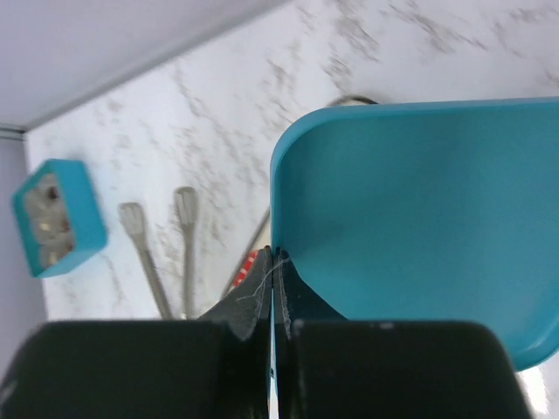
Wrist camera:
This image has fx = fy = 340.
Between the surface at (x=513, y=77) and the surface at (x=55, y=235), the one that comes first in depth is the surface at (x=513, y=77).
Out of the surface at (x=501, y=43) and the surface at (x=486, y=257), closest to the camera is the surface at (x=486, y=257).
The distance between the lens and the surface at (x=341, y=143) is 13 centimeters.
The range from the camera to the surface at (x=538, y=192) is 16 centimeters.
